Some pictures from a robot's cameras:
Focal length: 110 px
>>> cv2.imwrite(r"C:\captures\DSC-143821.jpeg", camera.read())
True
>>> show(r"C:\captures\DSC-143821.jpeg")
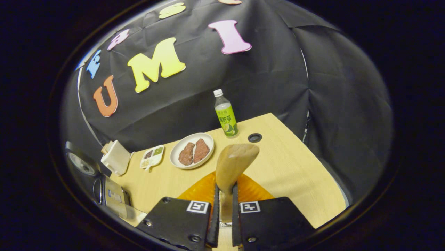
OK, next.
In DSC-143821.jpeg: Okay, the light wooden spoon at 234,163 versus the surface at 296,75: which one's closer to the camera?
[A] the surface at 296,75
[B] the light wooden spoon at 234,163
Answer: B
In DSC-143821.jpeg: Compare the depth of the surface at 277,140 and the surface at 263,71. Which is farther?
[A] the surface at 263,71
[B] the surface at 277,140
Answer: A
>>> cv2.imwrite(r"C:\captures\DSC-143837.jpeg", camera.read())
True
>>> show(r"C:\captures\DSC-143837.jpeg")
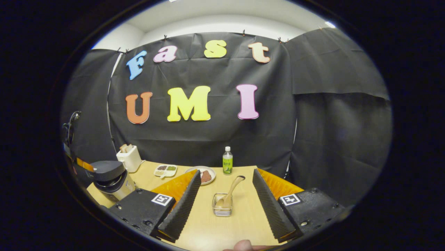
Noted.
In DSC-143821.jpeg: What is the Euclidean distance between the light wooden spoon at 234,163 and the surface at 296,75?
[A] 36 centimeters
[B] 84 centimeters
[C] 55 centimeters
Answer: B
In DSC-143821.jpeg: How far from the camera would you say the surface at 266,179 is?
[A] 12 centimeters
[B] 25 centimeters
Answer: B
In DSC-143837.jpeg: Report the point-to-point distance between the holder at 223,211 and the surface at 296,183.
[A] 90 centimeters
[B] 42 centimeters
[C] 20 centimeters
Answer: A
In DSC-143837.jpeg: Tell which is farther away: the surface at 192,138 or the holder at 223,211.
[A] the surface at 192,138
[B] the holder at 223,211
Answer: A
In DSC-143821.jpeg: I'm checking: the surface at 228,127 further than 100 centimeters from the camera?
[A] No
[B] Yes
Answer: A
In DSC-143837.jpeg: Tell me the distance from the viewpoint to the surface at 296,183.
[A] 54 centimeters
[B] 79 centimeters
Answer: B
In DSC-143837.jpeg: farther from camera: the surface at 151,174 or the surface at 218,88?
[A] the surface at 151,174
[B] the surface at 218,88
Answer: B
